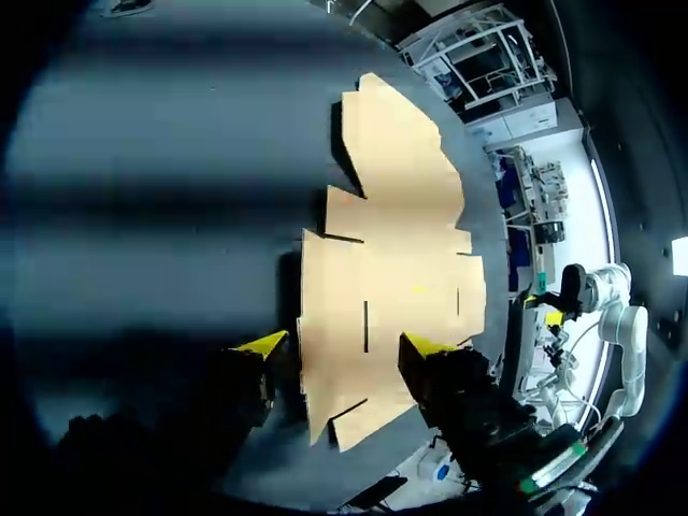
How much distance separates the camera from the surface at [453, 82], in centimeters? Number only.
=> 216.5
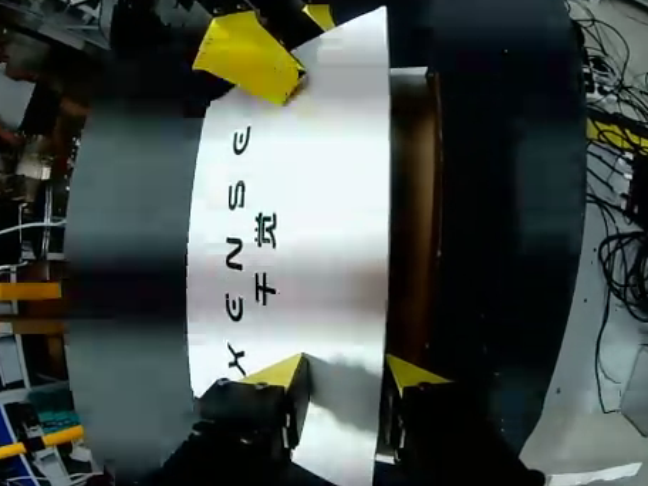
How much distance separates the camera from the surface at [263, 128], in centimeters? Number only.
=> 12.9
